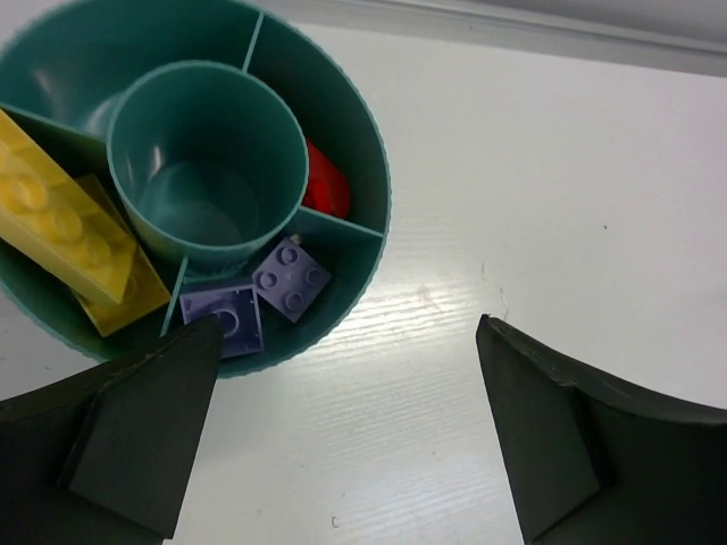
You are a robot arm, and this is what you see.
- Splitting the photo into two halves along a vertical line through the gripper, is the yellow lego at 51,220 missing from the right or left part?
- right
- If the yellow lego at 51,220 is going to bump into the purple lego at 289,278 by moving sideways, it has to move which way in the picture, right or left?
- right
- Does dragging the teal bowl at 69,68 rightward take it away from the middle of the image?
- no
